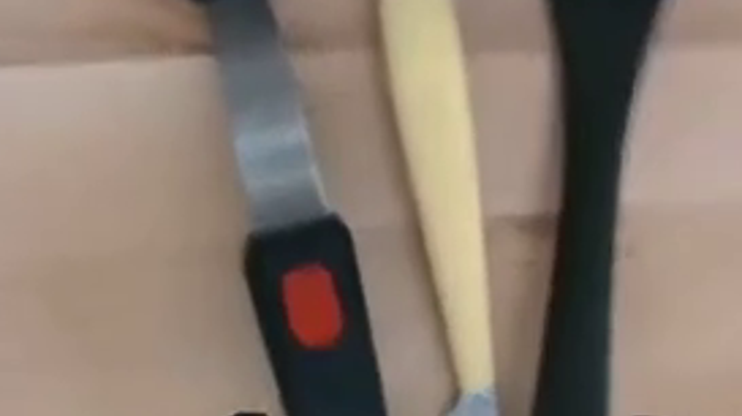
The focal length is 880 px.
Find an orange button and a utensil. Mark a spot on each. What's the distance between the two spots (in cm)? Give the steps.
Orange button: pixel (311, 286), depth: about 20.5 cm
Utensil: pixel (419, 20), depth: about 21.4 cm
Gap in the image plane: about 7.0 cm
Depth gap = 21.4 - 20.5 = 0.9 cm
Straight-line distance = sqrt(gap in the image plane^2 + depth gap^2) = sqrt(7.0^2 + 0.9^2) = 7.1 cm
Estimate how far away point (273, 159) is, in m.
0.218
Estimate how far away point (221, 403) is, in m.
0.237
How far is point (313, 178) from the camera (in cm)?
21.9
